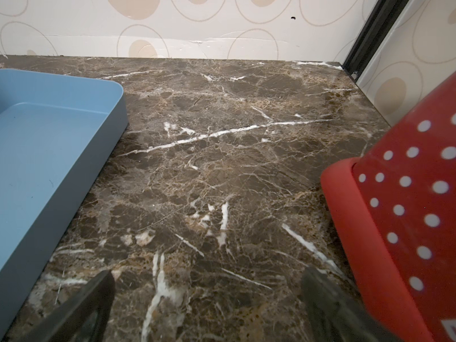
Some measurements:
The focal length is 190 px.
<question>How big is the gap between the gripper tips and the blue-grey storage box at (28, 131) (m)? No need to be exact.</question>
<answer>0.28 m.</answer>
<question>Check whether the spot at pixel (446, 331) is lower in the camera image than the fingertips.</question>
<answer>Yes.</answer>
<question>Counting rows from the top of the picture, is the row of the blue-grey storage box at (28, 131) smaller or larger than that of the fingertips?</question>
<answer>Smaller.</answer>
